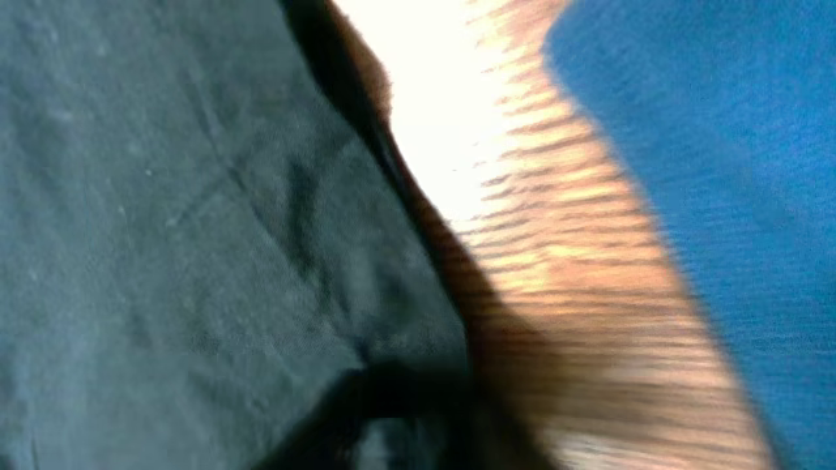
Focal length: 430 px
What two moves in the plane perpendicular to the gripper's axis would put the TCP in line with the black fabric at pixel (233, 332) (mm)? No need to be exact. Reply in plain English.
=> The sideways and vertical offset from the gripper's axis to the black fabric at pixel (233, 332) is 46 millimetres left and 3 millimetres up.
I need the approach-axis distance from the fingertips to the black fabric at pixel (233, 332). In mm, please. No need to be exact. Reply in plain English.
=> Measured along the approach axis, the fingertips are short of the black fabric at pixel (233, 332) by 16 millimetres.
